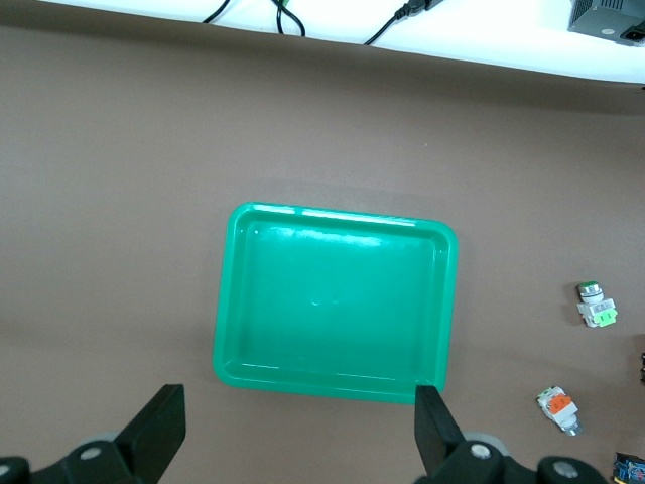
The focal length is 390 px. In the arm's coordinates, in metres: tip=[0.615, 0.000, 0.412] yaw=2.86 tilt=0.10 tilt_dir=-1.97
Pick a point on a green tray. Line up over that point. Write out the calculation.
Green tray: at (337, 297)
Where the gripper would land: (316, 291)
Offset right in the image ≈ 0.030 m
Offset up in the image ≈ -0.010 m
Image right, in the arm's axes = (cos(yaw), sin(yaw)) = (cos(2.86), sin(2.86)) = (-0.961, 0.278)
Image up, in the arm's axes = (-sin(yaw), cos(yaw)) = (-0.278, -0.961)
Move = offset right · image right + offset up · image up = 0.030 · (-0.961, 0.278) + (-0.010) · (-0.278, -0.961) = (-0.026, 0.018) m
New position = tip + move = (0.615, 0.000) + (-0.026, 0.018) = (0.589, 0.018) m
Length of the move = √((-0.026)² + 0.018²) = 0.032 m
Lined up to begin with (within 0.02 m)? 0.032 ≥ 0.02, so no
